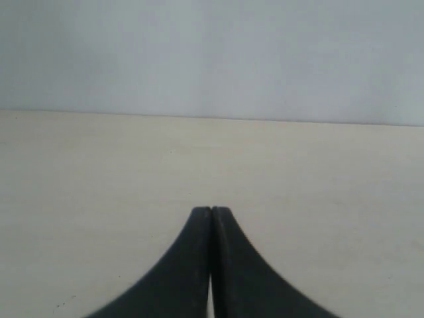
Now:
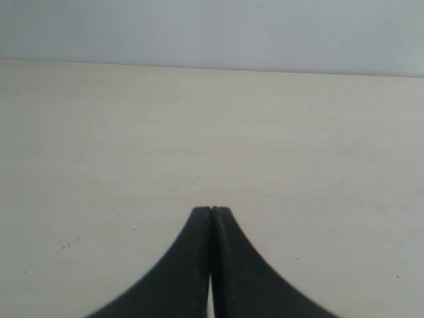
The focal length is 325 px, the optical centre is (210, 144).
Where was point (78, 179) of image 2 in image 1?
[75, 233]
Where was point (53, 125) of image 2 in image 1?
[53, 177]
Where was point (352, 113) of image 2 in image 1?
[344, 164]
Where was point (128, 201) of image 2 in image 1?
[125, 257]
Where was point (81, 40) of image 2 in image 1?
[84, 93]
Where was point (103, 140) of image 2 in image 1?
[101, 192]
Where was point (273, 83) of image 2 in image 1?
[268, 132]
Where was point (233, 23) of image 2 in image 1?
[229, 77]
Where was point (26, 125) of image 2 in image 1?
[26, 177]
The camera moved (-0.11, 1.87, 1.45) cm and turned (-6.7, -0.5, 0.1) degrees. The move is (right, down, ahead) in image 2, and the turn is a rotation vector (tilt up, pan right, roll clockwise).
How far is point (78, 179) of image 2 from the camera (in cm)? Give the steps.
Match in image 1: (75, 233)
Lens distortion: small
With the camera's turn undone = (75, 233) rotated by (6.7, 0.5, -0.1) degrees = (82, 193)
Parallax in y = 193 − 179 = 14 px
Pixels from centre = 193 − 144 = 49 px
Depth = (focal length × move down − pixels from centre × move ahead) / parallax = (325 × 1.87 − 49 × 1.45) / 14 = (607.75 − 71.05) / 14 = 536.7 / 14 = 38.3 cm
